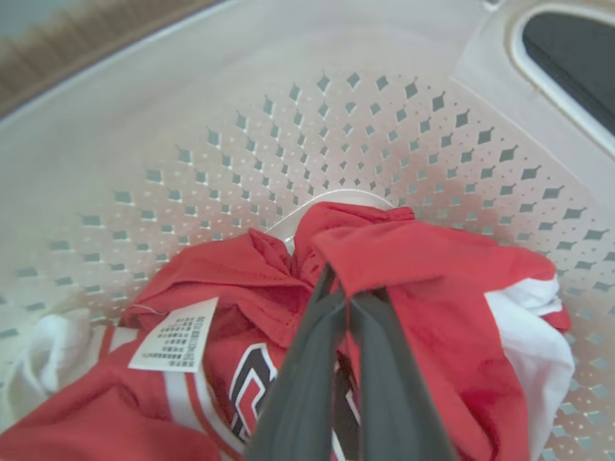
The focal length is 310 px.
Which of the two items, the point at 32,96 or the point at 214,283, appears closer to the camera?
the point at 32,96

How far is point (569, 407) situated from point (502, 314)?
0.07 meters

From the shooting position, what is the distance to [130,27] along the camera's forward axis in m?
0.09

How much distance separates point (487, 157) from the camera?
132 mm

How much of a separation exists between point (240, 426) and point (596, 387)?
0.17 m

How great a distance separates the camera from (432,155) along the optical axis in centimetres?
15.2

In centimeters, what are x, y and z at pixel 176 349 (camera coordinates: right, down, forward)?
(-5.2, 4.8, 12.9)

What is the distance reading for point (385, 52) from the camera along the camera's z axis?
0.12 meters

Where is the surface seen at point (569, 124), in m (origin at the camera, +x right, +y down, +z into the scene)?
(0.096, -0.039, 0.101)

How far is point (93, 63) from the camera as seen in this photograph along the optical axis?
0.280ft

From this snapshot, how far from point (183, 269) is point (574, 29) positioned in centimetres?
17.5

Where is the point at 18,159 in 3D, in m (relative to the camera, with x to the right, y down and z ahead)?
(-0.077, -0.019, 0.088)

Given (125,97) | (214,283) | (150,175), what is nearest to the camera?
(125,97)

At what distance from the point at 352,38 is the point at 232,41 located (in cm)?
4.6

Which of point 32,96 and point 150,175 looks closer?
point 32,96

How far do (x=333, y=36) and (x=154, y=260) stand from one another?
128 mm

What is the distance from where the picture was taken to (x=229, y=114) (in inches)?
4.95

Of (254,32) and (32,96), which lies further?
(254,32)

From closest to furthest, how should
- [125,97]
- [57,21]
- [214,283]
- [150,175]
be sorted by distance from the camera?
[57,21], [125,97], [150,175], [214,283]

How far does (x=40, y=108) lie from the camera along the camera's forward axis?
8.4 cm

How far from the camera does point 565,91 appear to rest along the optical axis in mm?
96

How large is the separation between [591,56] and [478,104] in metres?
0.04

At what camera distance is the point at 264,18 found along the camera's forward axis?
104 millimetres
